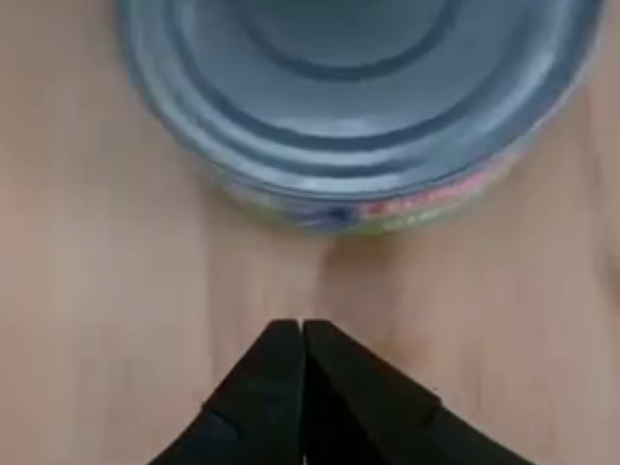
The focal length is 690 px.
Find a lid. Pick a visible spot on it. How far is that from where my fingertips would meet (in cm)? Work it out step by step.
Where the fingertips would meet: at (309, 346), depth ≈ 10.9 cm
Lid: at (349, 66), depth ≈ 11.3 cm
Forward = object depth − fingertip depth = 11.3 − 10.9 = 0.4 cm
Right of the fingertips ≈ 0.7 cm
Down from the fingertips ≈ -4.5 cm
Straight-line distance = √(forward² + right² + down²) = √(0.4² + 0.7² + (-4.5)²) = 4.6 cm
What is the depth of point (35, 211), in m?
0.156
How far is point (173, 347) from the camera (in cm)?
14.3
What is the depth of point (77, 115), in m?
0.160
